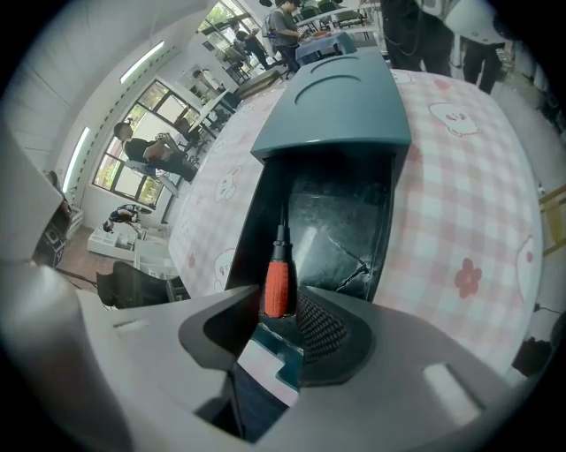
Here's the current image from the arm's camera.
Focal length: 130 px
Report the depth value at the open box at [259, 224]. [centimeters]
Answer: About 14.7cm.
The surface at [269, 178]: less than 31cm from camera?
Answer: Yes
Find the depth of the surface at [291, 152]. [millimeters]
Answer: The depth is 121mm.
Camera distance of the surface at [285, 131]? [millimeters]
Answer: About 119mm.
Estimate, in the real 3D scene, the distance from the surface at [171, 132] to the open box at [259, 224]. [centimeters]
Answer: Somewhere around 513.0cm.
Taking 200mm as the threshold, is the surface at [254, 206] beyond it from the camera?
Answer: No
